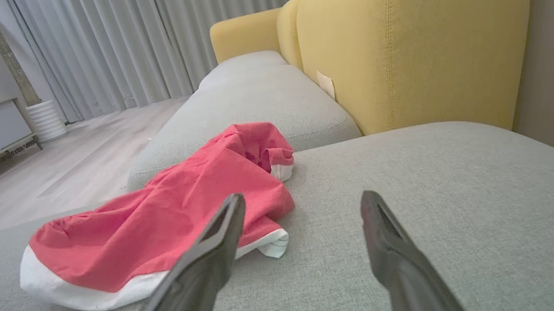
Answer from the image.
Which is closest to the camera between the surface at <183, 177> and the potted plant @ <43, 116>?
the surface at <183, 177>
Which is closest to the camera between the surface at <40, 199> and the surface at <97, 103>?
the surface at <40, 199>
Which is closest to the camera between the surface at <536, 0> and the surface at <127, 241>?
the surface at <127, 241>
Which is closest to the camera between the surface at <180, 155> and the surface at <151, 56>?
the surface at <180, 155>
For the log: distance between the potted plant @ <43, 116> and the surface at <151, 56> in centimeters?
125.2 centimeters
